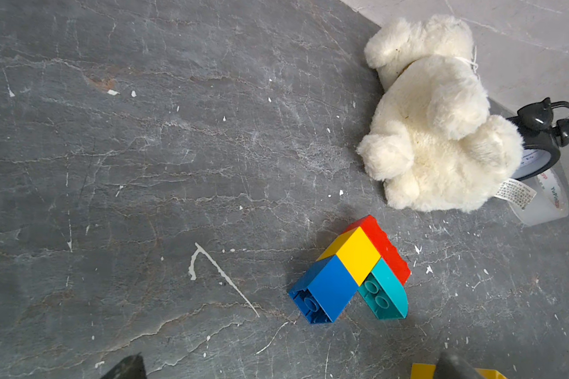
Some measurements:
### How far is the yellow brick at (x=359, y=256) laterally from where the fingertips are in inches?
2.3in to the right

### How deep is the yellow brick at (x=359, y=256) relative to the fingertips, in the gripper's pointing direction in inches?
5.6in

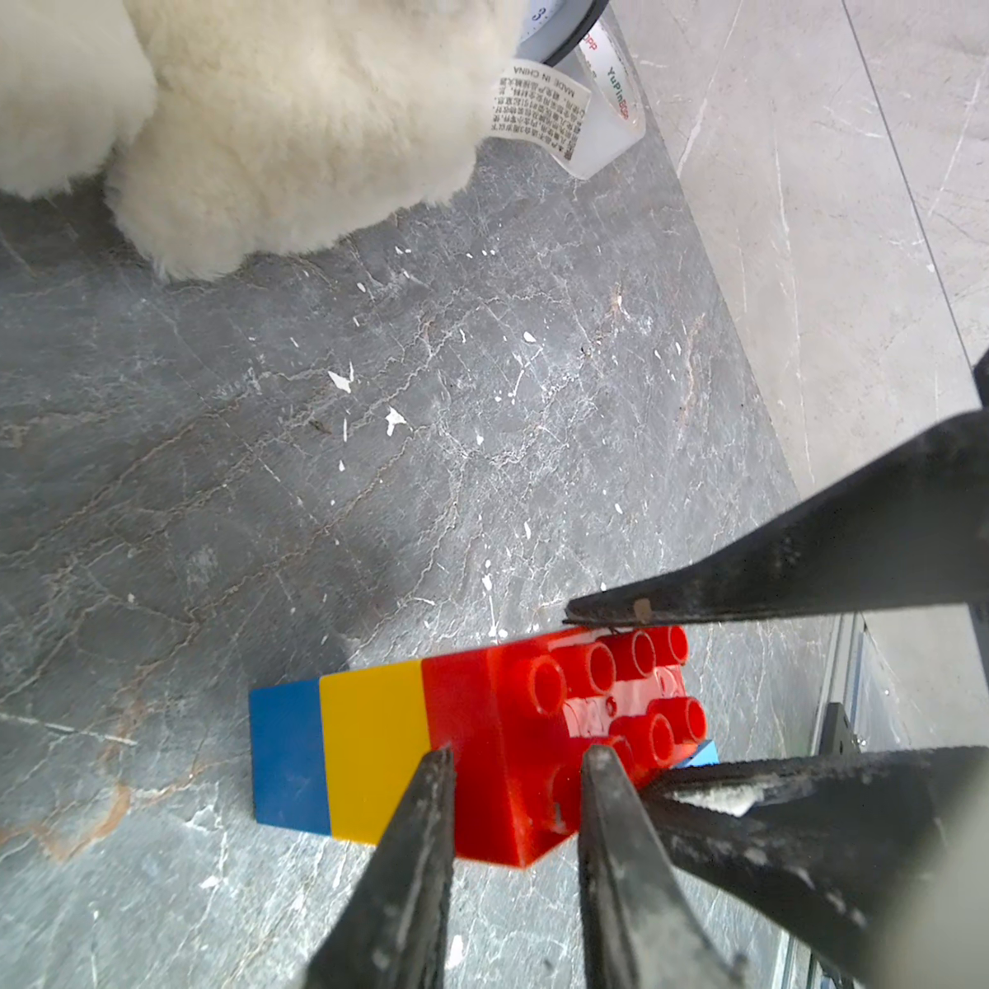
### How far is the yellow brick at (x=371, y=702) laterally from where the fingertips are in inches?
1.2in to the left

### How deep is the yellow brick relative to the fingertips, in the gripper's pointing direction in inches?
0.9in

